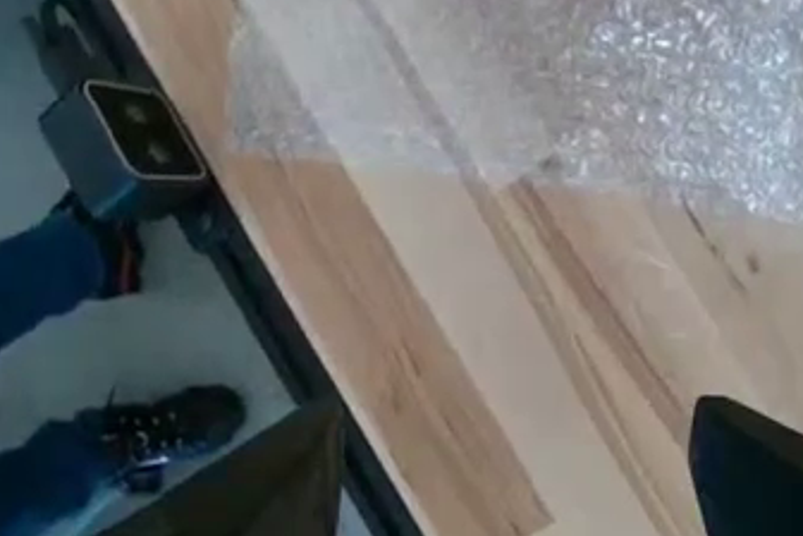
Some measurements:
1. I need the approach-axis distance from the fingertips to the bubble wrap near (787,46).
175mm.
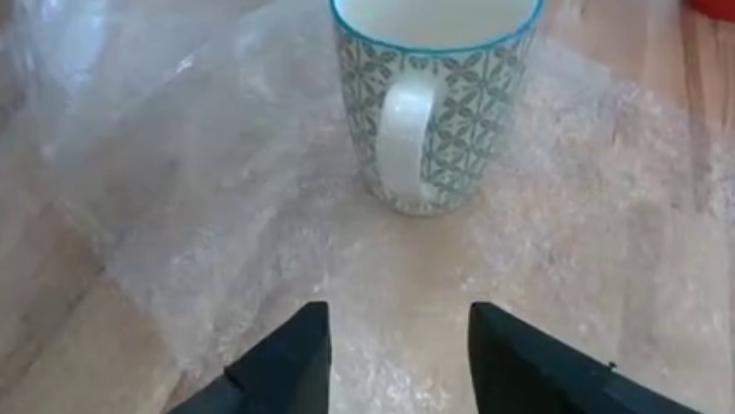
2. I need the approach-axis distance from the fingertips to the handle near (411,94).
129mm.
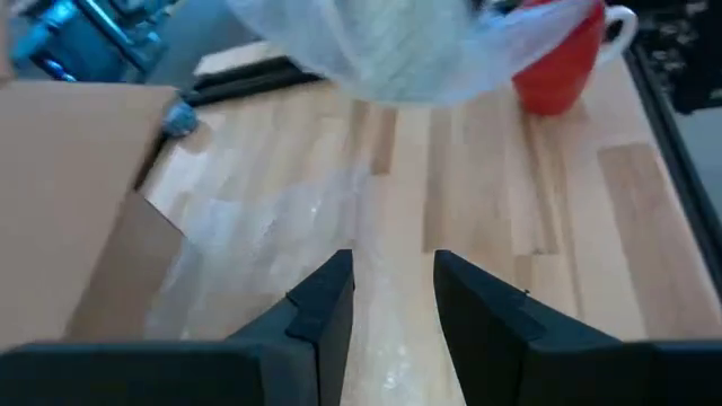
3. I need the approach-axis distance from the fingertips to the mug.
296mm.
